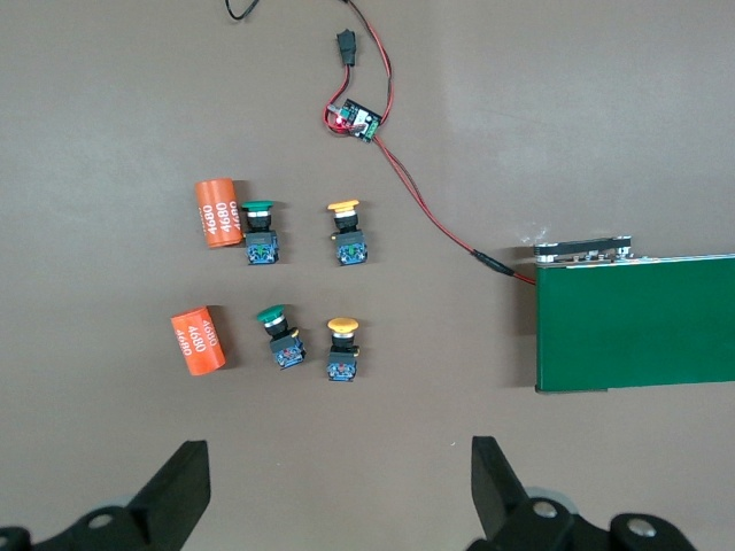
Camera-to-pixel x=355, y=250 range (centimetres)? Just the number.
55.1
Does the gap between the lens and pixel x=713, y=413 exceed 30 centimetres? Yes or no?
yes
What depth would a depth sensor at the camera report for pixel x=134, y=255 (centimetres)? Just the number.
59.0
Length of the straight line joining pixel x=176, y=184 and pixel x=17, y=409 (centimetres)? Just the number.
40.4
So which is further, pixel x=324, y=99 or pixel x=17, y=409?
pixel x=17, y=409
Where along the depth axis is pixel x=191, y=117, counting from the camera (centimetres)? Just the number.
55.7
